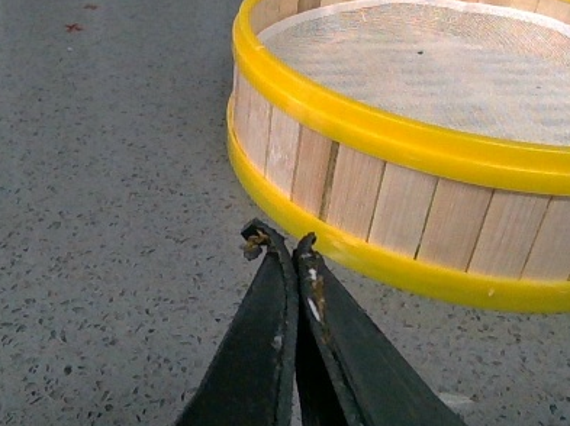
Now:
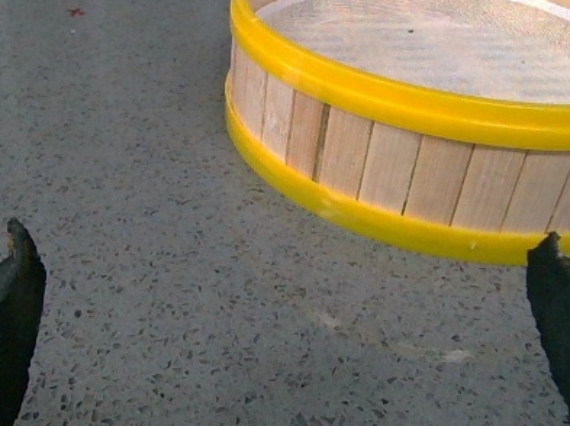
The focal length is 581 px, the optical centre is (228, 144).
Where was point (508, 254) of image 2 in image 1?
[528, 301]
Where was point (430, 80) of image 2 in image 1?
[441, 108]
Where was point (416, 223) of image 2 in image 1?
[430, 268]
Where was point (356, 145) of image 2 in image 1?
[366, 185]
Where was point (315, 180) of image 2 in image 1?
[322, 219]
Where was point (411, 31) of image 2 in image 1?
[420, 52]
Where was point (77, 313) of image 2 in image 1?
[67, 369]
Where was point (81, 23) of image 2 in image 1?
[79, 40]
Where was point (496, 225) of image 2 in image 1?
[516, 272]
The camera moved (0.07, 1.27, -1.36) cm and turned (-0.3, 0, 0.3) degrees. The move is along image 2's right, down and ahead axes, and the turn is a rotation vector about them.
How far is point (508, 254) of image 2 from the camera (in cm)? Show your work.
Match in image 1: (528, 301)
Lens distortion: small
Without the rotation = (528, 301) rotated by (0.3, 0, -0.3) degrees = (528, 296)
Disparity in y = 296 − 254 = 42 px
Pixels from centre = 296 − 144 = 152 px
Depth = (focal length × move down − pixels from centre × move ahead) / disparity = (581 × 1.27 − 152 × (-1.36)) / 42 = (737.87 − (-206.72)) / 42 = 944.59 / 42 = 22.5 cm
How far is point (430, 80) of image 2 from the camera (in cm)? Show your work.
Match in image 1: (441, 108)
Lens distortion: small
Without the rotation = (441, 108) rotated by (0.3, 0, -0.3) degrees = (441, 104)
Disparity in y = 104 − 80 = 24 px
Pixels from centre = 104 − 144 = -40 px
Depth = (focal length × move down − pixels from centre × move ahead) / disparity = (581 × 1.27 − (-40) × (-1.36)) / 24 = (737.87 − 54.4) / 24 = 683.47 / 24 = 28.5 cm
